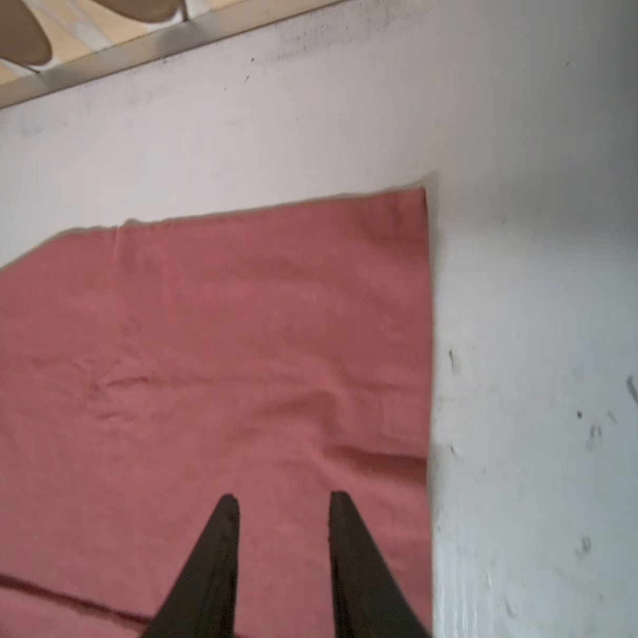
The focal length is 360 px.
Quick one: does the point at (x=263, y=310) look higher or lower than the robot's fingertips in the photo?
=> higher
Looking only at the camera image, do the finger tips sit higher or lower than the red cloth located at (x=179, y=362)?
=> lower
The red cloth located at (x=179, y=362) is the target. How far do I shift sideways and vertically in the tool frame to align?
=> left 6.5 cm, then down 4.7 cm
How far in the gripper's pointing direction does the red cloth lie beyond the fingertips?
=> 13.5 cm
